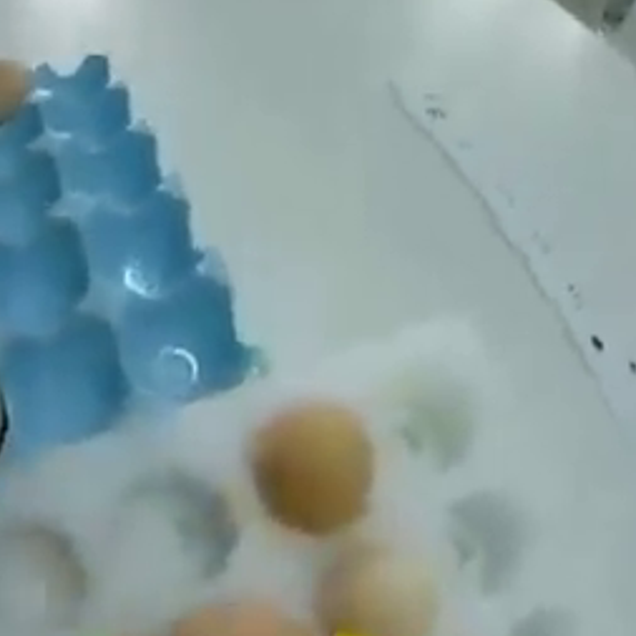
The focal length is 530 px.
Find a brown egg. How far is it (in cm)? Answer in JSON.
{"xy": [312, 456], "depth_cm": 16.3}
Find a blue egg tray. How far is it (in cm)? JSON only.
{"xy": [104, 325], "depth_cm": 18.7}
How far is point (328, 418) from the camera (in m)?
0.169
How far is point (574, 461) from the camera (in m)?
0.229
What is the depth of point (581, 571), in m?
0.206
